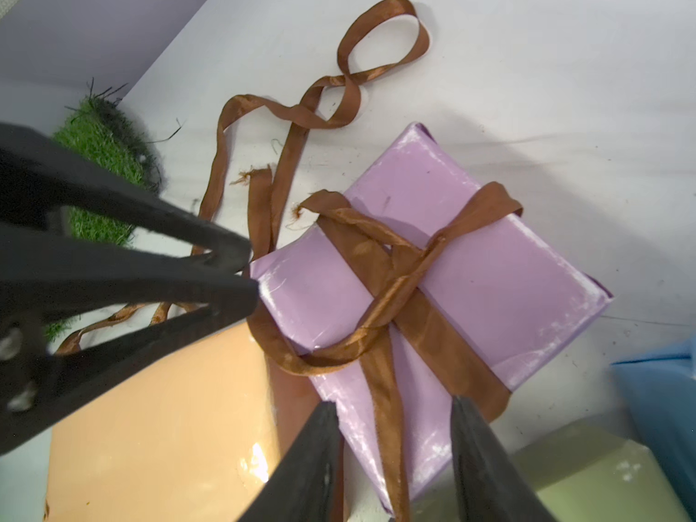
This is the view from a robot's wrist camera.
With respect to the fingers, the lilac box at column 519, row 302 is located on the right.
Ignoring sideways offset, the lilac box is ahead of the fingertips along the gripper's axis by 55 millimeters.
